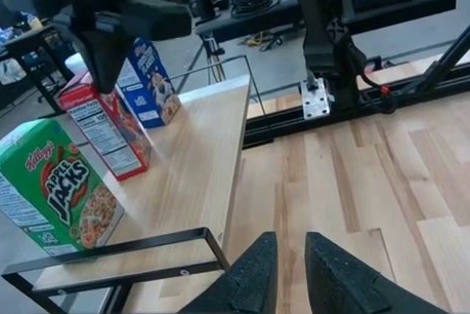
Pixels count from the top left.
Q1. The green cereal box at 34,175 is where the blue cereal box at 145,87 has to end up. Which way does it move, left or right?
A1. Left

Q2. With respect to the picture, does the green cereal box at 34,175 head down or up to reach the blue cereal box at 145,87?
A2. Up

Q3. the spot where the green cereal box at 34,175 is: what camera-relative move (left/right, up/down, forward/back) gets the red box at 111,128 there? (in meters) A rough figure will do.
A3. Left: 0.01 m, down: 0.06 m, back: 0.11 m

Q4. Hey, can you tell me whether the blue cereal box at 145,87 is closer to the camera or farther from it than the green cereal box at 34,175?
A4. Farther

